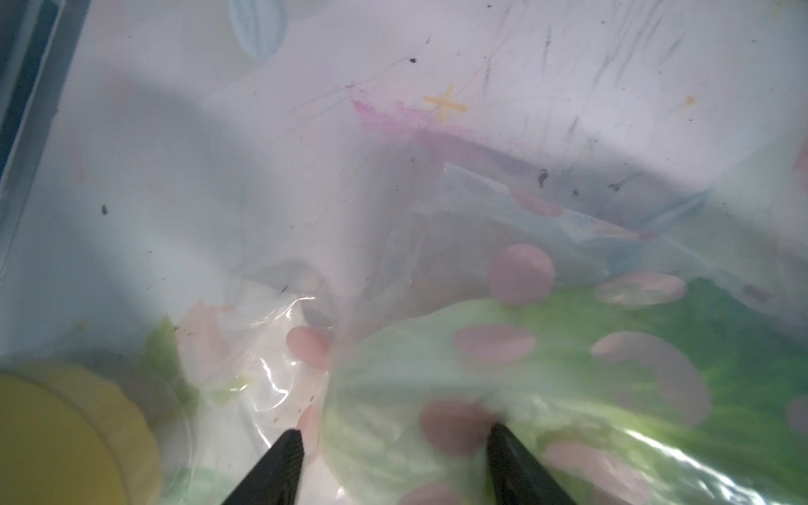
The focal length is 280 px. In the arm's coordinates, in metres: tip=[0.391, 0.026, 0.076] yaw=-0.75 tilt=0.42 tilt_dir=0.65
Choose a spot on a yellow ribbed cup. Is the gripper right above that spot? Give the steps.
Yellow ribbed cup: pixel (65, 437)
Where the gripper would land: (386, 359)
Offset right in the picture ≈ -0.120 m
Offset up in the picture ≈ -0.006 m
Picture right, in the arm's axes = (cos(yaw), sin(yaw)) = (cos(-0.75), sin(-0.75)) = (0.732, -0.682)
Picture up, in the arm's axes = (-sin(yaw), cos(yaw)) = (0.682, 0.732)
Move = offset right × picture right + offset up × picture up = -0.120 × (0.732, -0.682) + (-0.006) × (0.682, 0.732) = (-0.092, 0.077) m
Goal = tip + move = (0.391, 0.026) + (-0.092, 0.077) = (0.299, 0.103) m
Length of the move = √((-0.092)² + 0.077²) = 0.120 m
Lined up (within 0.02 m)? 0.120 ≥ 0.02, so no
